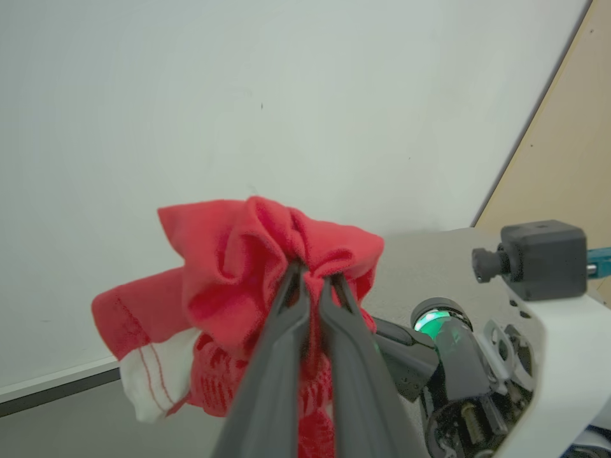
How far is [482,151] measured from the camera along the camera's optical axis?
47.87 inches

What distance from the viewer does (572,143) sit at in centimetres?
91.5

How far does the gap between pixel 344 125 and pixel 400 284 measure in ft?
1.211

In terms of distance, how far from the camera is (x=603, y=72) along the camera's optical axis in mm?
928

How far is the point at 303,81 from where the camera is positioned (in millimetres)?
580

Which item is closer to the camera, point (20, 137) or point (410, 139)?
point (20, 137)

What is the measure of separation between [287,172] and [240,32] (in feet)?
0.905

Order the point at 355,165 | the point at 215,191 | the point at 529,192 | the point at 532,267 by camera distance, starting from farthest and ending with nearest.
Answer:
the point at 529,192 → the point at 355,165 → the point at 215,191 → the point at 532,267

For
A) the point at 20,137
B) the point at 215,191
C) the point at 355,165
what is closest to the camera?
the point at 20,137

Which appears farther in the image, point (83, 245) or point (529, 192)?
point (529, 192)

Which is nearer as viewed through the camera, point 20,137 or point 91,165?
point 20,137

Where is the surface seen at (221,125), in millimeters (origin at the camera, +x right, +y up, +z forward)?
(-141, 174, 518)

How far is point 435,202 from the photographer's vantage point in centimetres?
119.0

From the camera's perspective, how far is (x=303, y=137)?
0.646 meters

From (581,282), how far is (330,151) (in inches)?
24.57

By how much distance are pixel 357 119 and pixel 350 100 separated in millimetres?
56

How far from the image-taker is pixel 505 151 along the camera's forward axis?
3.969 feet

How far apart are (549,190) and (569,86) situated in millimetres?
377

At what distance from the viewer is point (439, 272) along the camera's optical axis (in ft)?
2.271

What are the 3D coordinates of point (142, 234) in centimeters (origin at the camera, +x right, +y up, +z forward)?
(-27.5, -0.9, 52.1)

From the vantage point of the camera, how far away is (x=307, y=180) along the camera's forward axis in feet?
2.340

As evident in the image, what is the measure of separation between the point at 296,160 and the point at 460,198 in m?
0.935

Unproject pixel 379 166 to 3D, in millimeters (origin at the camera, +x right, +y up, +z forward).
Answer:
(204, 172, 864)
